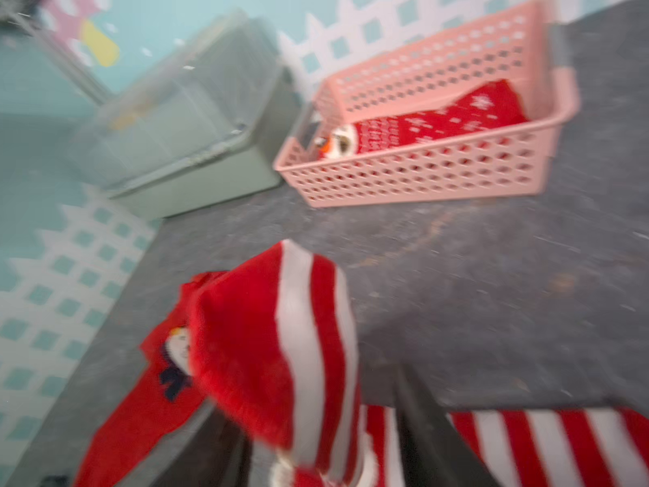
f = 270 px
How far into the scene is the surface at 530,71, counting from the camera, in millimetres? 339 mm.
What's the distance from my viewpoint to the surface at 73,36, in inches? 21.5 in.
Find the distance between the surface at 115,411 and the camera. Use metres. 0.347 m.
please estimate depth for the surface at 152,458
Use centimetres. 29.5 cm.
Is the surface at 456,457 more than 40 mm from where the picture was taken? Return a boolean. True
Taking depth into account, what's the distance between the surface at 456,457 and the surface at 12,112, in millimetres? 799 mm.
